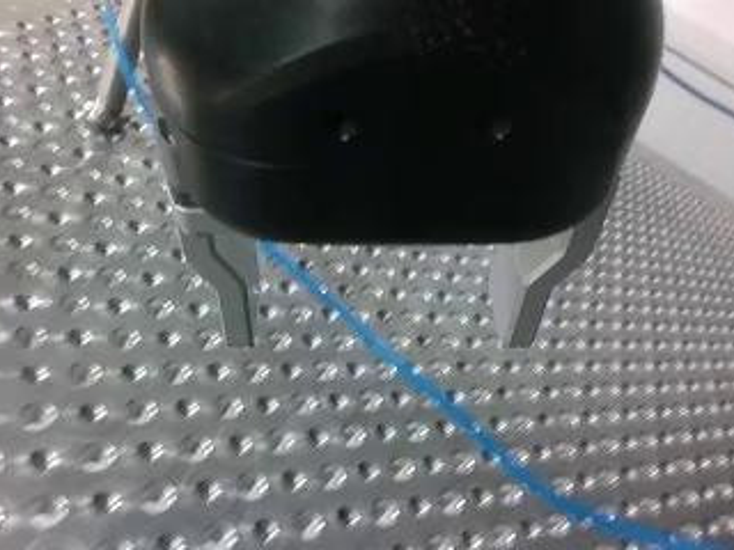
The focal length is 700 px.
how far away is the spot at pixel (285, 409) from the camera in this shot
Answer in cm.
Around 23.1 cm.
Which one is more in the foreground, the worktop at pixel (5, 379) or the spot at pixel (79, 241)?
The worktop at pixel (5, 379).
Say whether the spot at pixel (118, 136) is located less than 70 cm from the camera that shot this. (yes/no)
Yes.
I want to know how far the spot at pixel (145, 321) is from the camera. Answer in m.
Around 0.230 m.
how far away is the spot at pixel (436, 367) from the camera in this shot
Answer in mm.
Around 291 mm.
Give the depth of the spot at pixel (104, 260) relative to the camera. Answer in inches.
Around 9.5 in.
